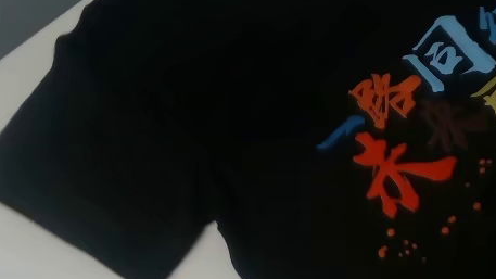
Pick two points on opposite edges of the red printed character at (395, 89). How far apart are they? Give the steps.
True size ≈ 4.8 cm
Edge pixels: (366, 111), (415, 75)
Apparent size = √((415 − 366)² + (111 − 75)²) = 61 px
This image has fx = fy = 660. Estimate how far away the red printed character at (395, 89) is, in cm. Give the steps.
Depth = focal length × true size / apparent size = 660 × 4.8 / 61 = 51.9 cm
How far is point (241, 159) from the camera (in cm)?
49.8
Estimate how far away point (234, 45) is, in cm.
53.5
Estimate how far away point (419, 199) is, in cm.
47.4
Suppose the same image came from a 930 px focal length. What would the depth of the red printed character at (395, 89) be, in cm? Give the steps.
Depth = focal length × true size / apparent size = 930 × 4.8 / 61 = 73.2 cm
